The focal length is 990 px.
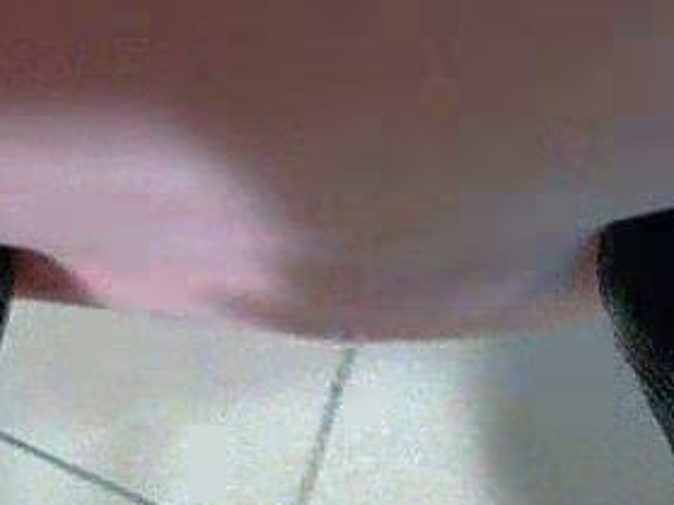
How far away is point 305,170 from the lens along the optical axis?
0.070 metres

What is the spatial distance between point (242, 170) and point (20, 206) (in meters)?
0.018

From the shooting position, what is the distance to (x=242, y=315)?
4.18 inches

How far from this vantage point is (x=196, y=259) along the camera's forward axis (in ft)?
0.284

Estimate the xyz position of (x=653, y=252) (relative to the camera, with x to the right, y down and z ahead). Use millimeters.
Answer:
(26, 0, 85)

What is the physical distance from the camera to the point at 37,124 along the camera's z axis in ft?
0.204

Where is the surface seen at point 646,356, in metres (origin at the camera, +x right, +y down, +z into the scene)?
(0.027, 0.009, 0.090)

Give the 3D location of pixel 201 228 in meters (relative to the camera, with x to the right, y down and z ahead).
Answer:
(-0.011, -0.002, 0.079)

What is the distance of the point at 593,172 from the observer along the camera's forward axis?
8.2 cm

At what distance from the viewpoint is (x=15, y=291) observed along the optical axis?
0.321 feet

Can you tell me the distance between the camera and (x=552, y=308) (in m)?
0.112

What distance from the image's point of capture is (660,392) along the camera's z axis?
9.1cm

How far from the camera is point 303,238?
8.2 cm
